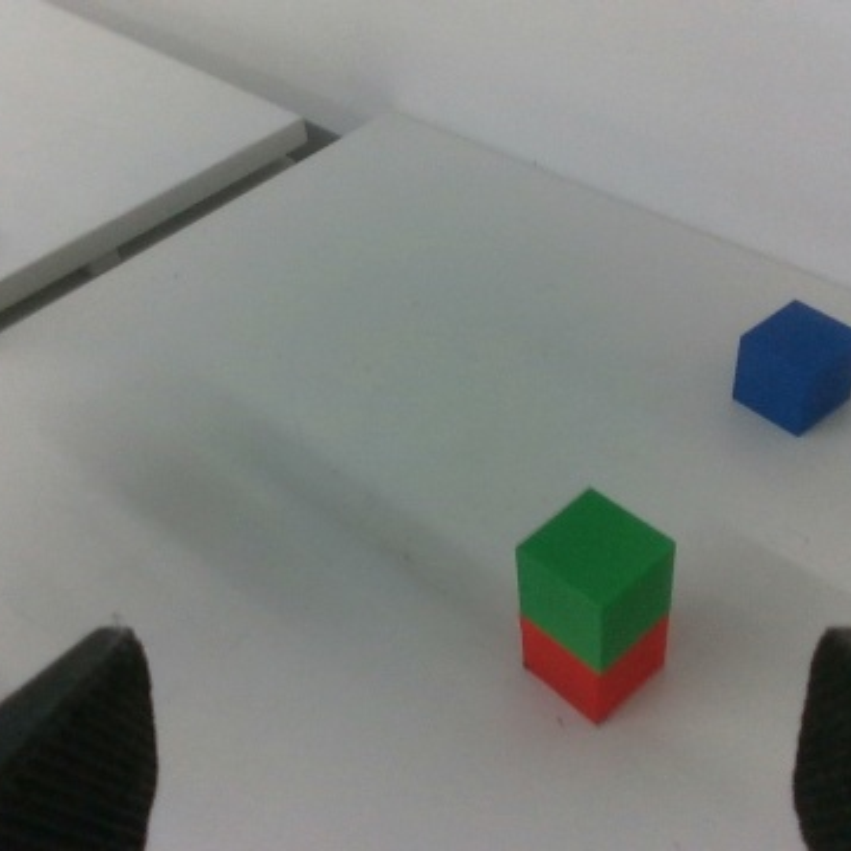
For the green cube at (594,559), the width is 7.1 cm.
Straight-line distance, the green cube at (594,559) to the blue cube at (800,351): 23.5 cm.
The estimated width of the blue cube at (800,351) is 7.4 cm.
